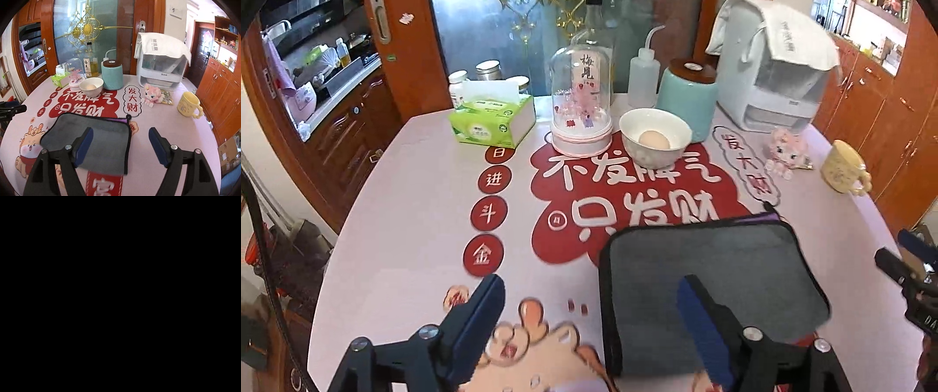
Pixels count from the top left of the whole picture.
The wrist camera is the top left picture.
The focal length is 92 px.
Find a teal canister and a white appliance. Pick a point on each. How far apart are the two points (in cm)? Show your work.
Teal canister: at (112, 76), depth ≈ 41.1 cm
White appliance: at (161, 66), depth ≈ 39.6 cm
Difference in the image plane ≈ 24.5 cm
Depth difference = 41.1 - 39.6 = 1.5 cm
Distance = sqrt(difference in the image plane^2 + depth difference^2) = sqrt(24.5^2 + 1.5^2) = 24.5 cm
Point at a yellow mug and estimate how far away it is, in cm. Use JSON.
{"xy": [188, 104], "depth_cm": 30.3}
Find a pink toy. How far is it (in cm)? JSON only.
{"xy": [152, 94], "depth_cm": 35.8}
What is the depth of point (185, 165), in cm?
19.2
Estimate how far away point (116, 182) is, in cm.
17.5
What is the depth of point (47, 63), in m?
0.600
